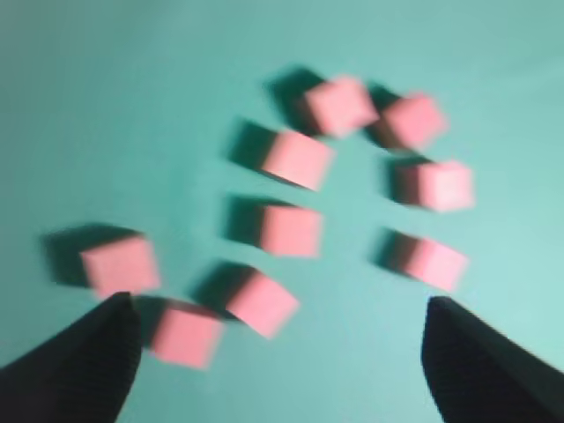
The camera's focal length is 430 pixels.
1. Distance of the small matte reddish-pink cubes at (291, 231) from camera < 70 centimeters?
yep
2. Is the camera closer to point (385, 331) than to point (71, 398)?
nope
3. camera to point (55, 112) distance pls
~25.4 centimeters
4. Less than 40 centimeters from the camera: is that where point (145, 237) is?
yep
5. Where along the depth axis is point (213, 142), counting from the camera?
~28.3 centimeters
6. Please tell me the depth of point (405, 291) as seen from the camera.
~33.8 centimeters
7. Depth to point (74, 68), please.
~25.6 centimeters
